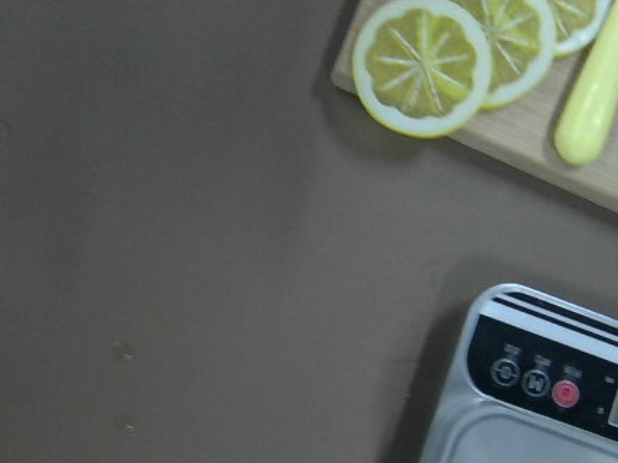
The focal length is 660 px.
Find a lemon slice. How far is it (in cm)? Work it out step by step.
Pixel: (421, 61)
Edge pixels: (353, 65), (490, 65)
Size in the image = 490 - 353 = 137 px
True size ≈ 5.8 cm
Depth = focal length · true size / size in the image = 660 · 5.8 / 137 = 27.9 cm
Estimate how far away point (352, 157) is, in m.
0.304
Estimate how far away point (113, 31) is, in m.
0.294
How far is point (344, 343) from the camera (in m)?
0.306
